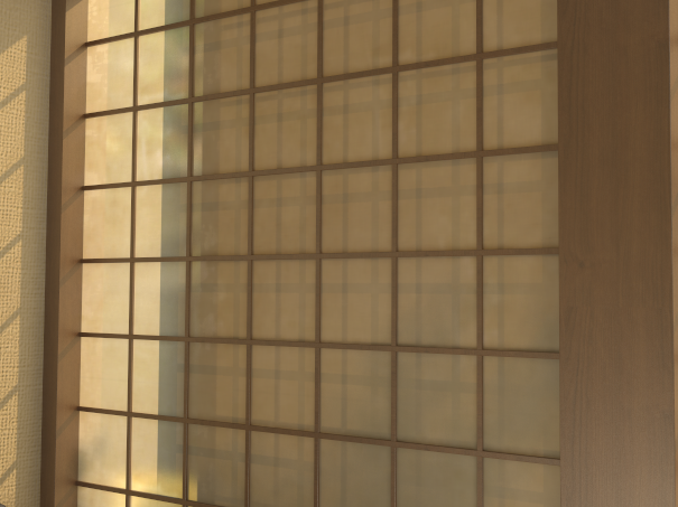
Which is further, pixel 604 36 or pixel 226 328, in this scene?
pixel 226 328

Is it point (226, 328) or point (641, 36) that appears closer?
point (641, 36)

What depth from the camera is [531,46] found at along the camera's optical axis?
95.5 inches

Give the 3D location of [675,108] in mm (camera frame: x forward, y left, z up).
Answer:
(2160, -734, 318)

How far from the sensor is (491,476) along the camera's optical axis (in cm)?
246

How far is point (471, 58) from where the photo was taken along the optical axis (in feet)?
8.29

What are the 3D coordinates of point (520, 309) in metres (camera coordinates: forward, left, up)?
(2.43, -0.44, -0.14)

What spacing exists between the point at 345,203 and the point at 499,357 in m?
0.62

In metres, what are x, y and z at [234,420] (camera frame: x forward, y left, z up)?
(2.96, 0.31, -0.50)

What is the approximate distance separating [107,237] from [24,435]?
0.71 metres

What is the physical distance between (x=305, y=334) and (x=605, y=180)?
3.27 ft

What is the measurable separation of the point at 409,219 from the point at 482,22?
541 millimetres

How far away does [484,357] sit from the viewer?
8.14 ft

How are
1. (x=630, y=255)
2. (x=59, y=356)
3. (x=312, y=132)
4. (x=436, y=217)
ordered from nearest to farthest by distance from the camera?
1. (x=630, y=255)
2. (x=436, y=217)
3. (x=312, y=132)
4. (x=59, y=356)

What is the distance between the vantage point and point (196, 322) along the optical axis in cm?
307

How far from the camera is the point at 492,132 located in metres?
2.49

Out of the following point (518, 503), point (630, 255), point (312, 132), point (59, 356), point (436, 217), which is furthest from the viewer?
point (59, 356)

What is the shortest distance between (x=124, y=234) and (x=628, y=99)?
69.0 inches

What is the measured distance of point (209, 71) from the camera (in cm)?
308

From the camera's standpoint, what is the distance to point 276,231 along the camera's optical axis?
2895mm

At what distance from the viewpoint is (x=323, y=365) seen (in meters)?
2.78

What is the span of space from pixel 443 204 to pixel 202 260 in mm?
858

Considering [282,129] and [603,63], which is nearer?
[603,63]
